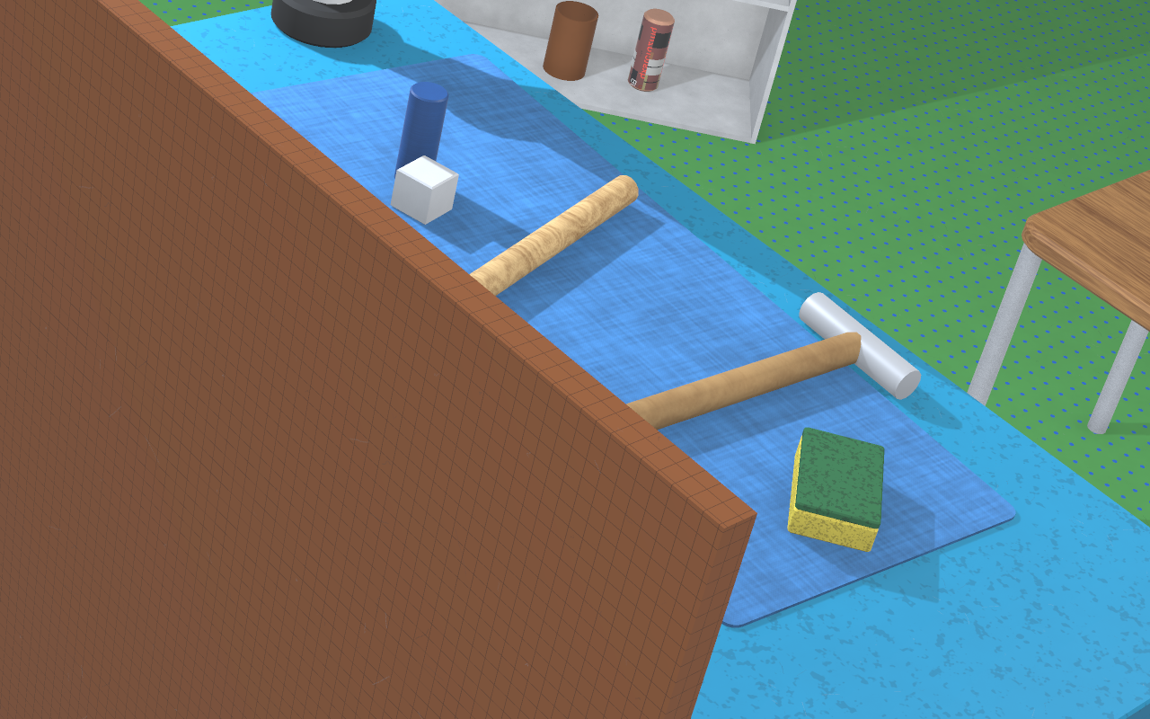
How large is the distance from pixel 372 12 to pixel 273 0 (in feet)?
0.288

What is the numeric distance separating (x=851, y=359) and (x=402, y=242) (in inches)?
29.61

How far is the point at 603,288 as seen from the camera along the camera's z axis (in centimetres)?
176.1

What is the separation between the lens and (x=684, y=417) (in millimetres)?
1630

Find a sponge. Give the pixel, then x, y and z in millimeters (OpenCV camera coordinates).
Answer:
(836, 490), at (181, 91, 1565)

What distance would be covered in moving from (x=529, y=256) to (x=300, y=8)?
38.2 centimetres

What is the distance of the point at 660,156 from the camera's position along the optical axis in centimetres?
367.7

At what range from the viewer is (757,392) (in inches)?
65.86

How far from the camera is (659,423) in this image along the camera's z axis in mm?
1614

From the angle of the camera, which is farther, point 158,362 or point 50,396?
point 50,396

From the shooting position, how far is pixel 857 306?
3432 mm

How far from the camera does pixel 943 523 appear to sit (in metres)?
1.606

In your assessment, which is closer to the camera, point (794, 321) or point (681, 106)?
point (794, 321)

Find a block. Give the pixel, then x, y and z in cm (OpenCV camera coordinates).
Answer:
(424, 190), at (-11.8, -13.2, 176.7)

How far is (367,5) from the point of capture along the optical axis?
1991mm

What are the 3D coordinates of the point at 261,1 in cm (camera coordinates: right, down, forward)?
(-53.0, -60.7, 382.8)

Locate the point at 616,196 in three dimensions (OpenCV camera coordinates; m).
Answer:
(0.034, -0.132, 1.833)

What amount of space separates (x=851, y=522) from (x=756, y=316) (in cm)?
27.3

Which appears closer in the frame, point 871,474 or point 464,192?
point 871,474
